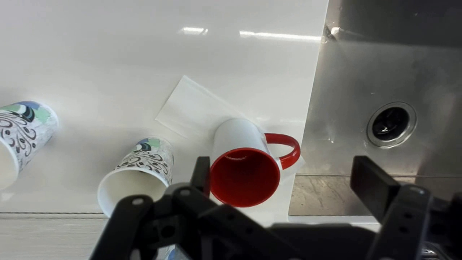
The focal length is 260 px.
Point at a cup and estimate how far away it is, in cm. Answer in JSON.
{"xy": [142, 180], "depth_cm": 42.6}
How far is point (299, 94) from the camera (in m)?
0.386
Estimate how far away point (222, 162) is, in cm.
38.6
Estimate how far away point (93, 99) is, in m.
0.370
